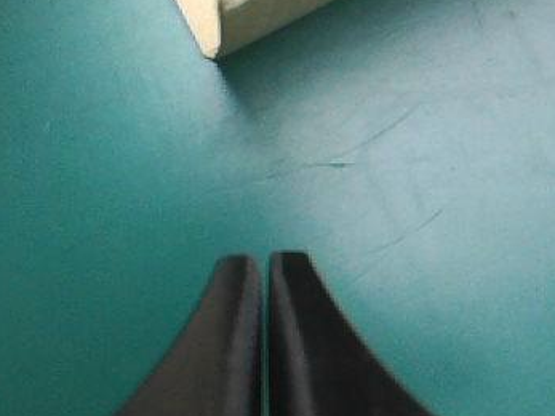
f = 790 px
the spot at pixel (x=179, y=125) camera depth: 7.5 in
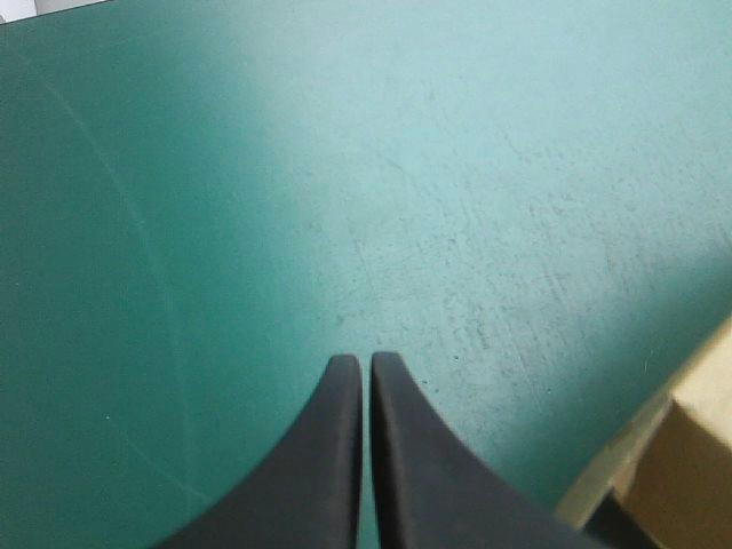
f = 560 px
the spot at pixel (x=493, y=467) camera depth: 15.5 in
